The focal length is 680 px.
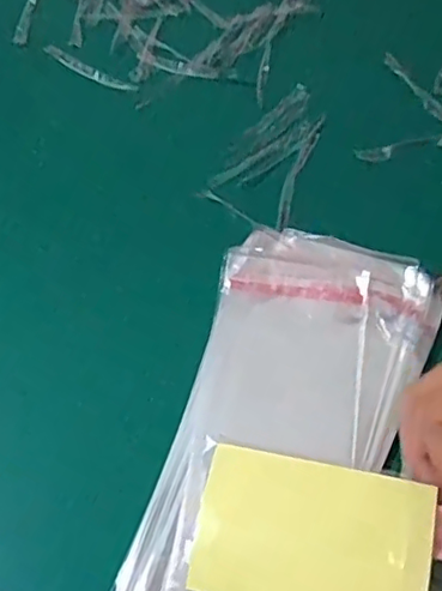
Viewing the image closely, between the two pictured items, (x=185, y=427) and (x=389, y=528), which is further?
(x=185, y=427)

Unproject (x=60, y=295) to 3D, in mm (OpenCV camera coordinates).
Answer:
(-85, 0, 361)

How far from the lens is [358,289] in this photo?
1.077ft

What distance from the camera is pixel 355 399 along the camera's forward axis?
0.313 metres

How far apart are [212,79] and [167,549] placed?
0.262 meters

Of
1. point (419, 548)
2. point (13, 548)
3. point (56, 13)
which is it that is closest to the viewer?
point (419, 548)

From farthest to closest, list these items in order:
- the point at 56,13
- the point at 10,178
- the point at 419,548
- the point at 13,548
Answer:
the point at 56,13, the point at 10,178, the point at 13,548, the point at 419,548

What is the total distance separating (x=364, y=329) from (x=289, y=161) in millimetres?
108

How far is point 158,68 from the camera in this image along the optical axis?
0.412m

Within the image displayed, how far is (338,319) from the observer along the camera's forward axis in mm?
327

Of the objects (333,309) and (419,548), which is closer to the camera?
(419,548)

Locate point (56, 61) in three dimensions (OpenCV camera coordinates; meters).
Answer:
(-0.102, -0.146, 0.421)

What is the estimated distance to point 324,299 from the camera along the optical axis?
1.086 ft

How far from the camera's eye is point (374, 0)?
432 mm

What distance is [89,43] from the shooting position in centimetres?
42.3

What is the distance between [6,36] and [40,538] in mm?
306

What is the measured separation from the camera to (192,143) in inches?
15.27

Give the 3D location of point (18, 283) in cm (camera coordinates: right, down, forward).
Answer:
(-10.6, -0.7, 35.9)

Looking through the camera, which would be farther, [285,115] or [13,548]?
[285,115]

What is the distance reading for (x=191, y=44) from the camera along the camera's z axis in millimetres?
415

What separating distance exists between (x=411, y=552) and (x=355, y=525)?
0.076ft

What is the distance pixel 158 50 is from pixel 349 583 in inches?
12.48
